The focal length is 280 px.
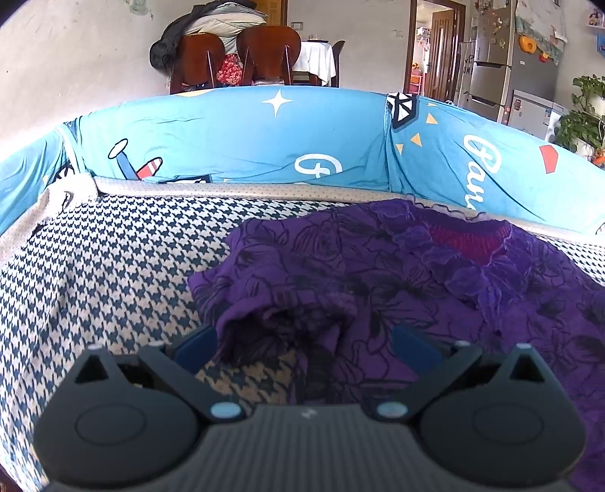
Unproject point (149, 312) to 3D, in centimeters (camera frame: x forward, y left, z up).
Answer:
(27.2, 17.5, -5.7)

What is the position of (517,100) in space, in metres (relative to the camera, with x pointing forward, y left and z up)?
(1.476, -1.644, 1.260)

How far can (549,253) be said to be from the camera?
0.340m

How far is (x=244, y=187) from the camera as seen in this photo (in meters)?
0.457

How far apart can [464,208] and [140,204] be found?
0.573 metres

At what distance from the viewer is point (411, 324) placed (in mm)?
258

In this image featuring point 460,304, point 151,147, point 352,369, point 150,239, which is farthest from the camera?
point 151,147

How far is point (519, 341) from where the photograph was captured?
0.783ft

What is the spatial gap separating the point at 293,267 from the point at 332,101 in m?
0.310

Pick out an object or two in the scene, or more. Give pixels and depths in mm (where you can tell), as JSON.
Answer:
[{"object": "frilled lace collar", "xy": [450, 261]}, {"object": "padded blue bolster", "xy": [235, 140], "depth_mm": 451}, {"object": "purple garment", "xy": [378, 280], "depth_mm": 300}, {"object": "cover", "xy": [106, 273], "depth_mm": 308}]

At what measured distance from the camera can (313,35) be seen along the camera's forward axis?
10.081 ft

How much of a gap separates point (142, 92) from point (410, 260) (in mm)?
1692

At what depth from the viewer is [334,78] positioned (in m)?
1.779

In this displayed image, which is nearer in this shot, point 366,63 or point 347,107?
point 347,107

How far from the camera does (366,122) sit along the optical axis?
0.416 metres

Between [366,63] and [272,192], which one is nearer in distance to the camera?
[272,192]

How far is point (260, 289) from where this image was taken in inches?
8.97

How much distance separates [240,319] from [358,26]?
4.360m
